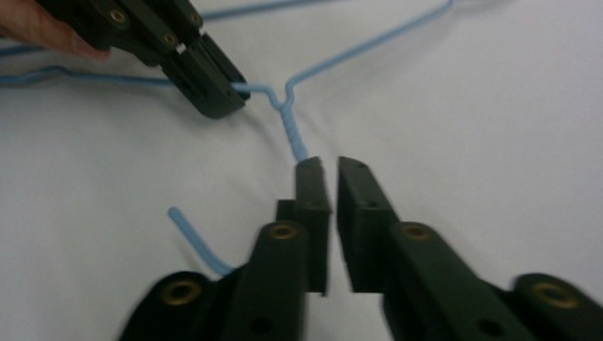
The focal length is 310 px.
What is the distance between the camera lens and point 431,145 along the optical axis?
173mm

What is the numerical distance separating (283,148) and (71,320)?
128 millimetres

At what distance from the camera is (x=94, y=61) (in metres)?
0.197

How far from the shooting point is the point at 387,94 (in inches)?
7.37

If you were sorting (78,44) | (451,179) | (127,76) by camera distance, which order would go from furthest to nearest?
(127,76) → (451,179) → (78,44)

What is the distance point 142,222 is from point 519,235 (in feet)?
0.621

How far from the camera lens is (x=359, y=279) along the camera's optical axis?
0.253 ft

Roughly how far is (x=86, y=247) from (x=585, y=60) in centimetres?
31.3

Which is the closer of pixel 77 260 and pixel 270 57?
pixel 77 260

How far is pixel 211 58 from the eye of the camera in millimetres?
156

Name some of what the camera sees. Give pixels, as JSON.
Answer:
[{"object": "hanger", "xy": [292, 131]}]

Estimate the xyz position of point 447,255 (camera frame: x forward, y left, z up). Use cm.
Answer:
(6.2, -3.0, -1.7)

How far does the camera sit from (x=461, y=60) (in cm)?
19.8

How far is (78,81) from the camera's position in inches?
7.50

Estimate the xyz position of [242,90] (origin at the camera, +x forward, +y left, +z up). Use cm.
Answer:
(16.6, 3.1, 4.3)

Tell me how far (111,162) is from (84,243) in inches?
1.74

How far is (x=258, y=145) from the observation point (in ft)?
0.569

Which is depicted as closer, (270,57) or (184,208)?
(184,208)
